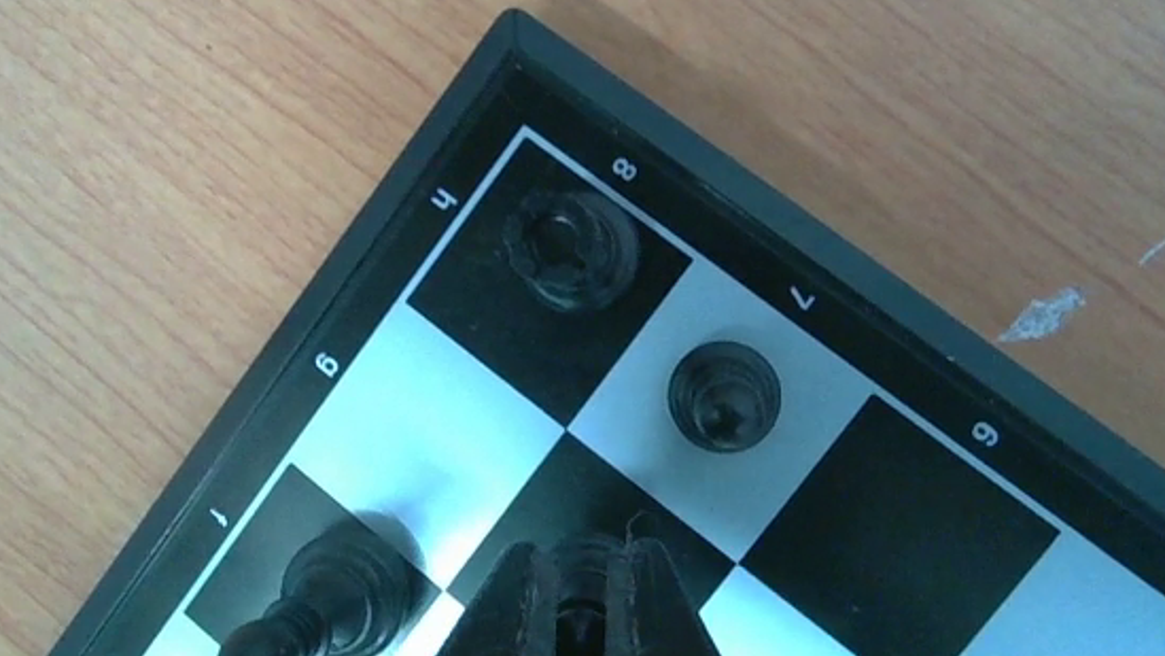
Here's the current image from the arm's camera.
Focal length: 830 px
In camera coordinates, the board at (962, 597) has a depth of 5 inches.
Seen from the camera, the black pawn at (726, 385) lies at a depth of 4 inches.
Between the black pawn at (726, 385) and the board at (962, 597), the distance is 2 inches.
